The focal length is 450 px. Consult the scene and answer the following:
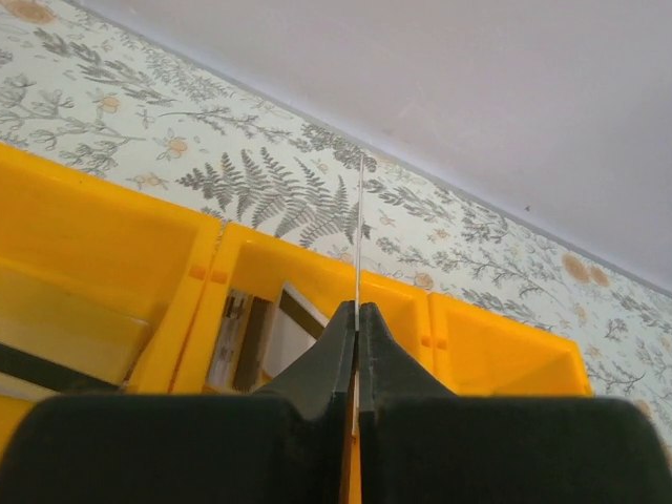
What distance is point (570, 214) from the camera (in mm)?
521

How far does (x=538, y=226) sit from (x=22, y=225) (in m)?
0.515

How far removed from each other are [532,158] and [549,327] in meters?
0.179

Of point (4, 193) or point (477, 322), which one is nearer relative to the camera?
point (4, 193)

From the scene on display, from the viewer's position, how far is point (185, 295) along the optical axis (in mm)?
196

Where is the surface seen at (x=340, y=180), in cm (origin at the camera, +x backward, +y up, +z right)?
(-41.1, 6.5, 0.5)

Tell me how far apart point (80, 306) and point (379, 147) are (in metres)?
0.322

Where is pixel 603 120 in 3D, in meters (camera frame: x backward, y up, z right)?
(-0.421, 0.128, 0.260)

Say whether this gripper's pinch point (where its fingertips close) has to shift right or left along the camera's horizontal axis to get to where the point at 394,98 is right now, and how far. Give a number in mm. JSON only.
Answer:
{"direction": "right", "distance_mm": 49}

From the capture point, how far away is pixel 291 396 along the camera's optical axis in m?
0.076

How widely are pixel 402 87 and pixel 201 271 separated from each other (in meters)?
0.301

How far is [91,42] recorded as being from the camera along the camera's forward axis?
377 mm

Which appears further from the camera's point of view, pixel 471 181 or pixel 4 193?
pixel 471 181

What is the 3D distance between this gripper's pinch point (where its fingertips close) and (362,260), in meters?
0.215

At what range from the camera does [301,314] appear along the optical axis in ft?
0.791

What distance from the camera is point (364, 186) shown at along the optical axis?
1.383 feet

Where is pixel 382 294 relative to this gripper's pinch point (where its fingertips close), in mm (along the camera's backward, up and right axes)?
(-99, -3, 18)

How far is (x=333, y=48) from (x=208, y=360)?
321 mm

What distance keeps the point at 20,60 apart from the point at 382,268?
0.303 m

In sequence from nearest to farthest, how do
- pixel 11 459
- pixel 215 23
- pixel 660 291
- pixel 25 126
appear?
pixel 11 459
pixel 25 126
pixel 215 23
pixel 660 291

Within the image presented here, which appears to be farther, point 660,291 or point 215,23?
point 660,291

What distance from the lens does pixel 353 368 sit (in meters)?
0.095

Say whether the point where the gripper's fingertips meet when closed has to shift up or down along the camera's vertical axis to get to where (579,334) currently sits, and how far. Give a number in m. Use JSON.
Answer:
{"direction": "down", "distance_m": 0.062}

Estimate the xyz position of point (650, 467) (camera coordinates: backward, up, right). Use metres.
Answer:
(-0.029, -0.015, 0.021)

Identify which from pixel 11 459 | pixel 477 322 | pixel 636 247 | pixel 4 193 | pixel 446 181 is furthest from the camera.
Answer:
pixel 636 247

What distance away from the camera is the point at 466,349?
27.9cm

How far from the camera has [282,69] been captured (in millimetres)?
430
